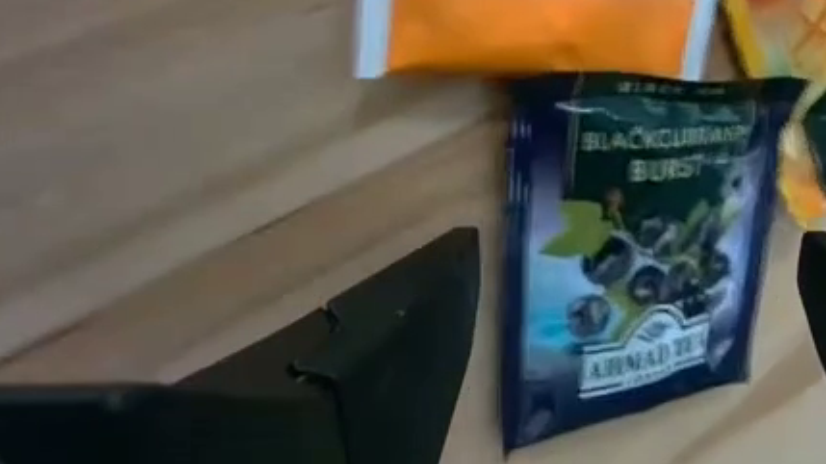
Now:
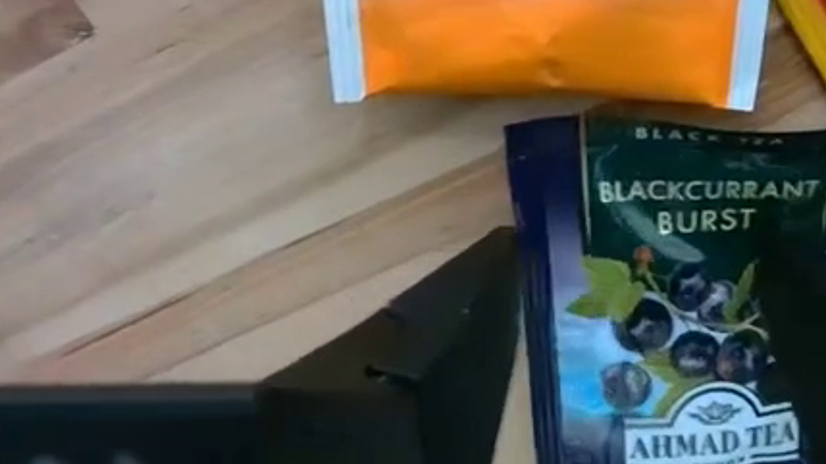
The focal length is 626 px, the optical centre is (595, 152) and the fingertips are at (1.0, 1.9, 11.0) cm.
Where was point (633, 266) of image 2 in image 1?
[605, 206]
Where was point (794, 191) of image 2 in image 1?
[731, 137]
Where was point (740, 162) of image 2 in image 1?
[695, 112]
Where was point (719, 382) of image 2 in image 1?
[658, 305]
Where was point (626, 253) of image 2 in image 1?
[601, 195]
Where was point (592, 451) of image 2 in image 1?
[549, 381]
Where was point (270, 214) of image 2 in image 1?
[251, 187]
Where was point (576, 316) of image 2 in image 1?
[550, 257]
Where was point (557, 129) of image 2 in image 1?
[557, 85]
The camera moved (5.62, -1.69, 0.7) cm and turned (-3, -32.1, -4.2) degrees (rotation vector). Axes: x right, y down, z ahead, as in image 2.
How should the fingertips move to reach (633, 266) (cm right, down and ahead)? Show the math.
Match in image 1: (605, 206)
Lens distortion: small
Corrected for the turn = (605, 206) rotated by (3, 32.1, 4.2) degrees = (997, 195)
Disparity in x = 997 - 633 = 364 px
Pixels from centre = 997 - 595 = 402 px
Depth = (focal length * move right - pixels from centre * move ahead) / disparity = (626 * 5.62 - 402 * 0.7) / 364 = (3518.12 - 281.4) / 364 = 3236.72 / 364 = 8.9 cm
Right of the camera = (x - centre x) * depth / focal length = (633 - 595) * 8.9 / 626 = 0.5 cm
Down from the camera = (y - centre y) * depth / focal length = (266 - 152) * 8.9 / 626 = 1.6 cm
From the fingertips = (right, down, depth) - fingertips = (0.5, 1.6, 8.9) - (1.0, 1.9, 11.0) = (-0.5, -0.3, -2.1) cm
Between the fingers? yes
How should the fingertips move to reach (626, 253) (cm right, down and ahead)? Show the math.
Match in image 1: (601, 195)
Lens distortion: small
Corrected for the turn = (601, 195) rotated by (3, 32.1, 4.2) degrees = (992, 181)
Disparity in x = 992 - 626 = 366 px
Pixels from centre = 992 - 595 = 397 px
Depth = (focal length * move right - pixels from centre * move ahead) / disparity = (626 * 5.62 - 397 * 0.7) / 366 = (3518.12 - 277.9) / 366 = 3240.22 / 366 = 8.9 cm
Right of the camera = (x - centre x) * depth / focal length = (626 - 595) * 8.9 / 626 = 0.4 cm
Down from the camera = (y - centre y) * depth / focal length = (253 - 152) * 8.9 / 626 = 1.4 cm
From the fingertips = (right, down, depth) - fingertips = (0.4, 1.4, 8.9) - (1.0, 1.9, 11.0) = (-0.6, -0.5, -2.1) cm
Between the fingers? maybe
